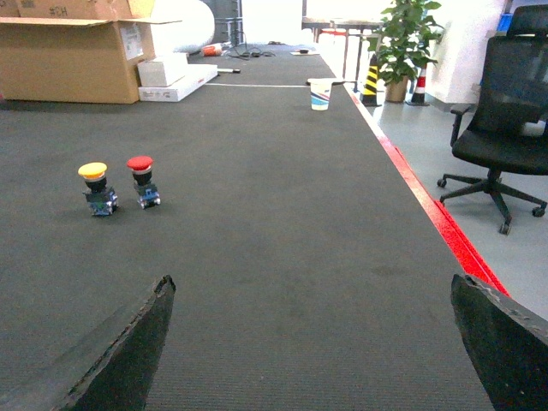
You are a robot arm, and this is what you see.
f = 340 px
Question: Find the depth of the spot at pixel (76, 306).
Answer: Maybe 37.7 cm.

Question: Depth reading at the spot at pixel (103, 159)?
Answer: Estimated at 73.8 cm.

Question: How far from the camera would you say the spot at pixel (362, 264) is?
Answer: Somewhere near 44.7 cm.

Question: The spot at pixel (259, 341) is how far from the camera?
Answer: 34.2 cm from the camera.

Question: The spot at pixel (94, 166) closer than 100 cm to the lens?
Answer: Yes

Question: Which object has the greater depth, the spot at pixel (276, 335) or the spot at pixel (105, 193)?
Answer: I think the spot at pixel (105, 193).

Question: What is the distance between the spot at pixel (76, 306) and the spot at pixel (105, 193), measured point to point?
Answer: My estimate is 19.8 cm.

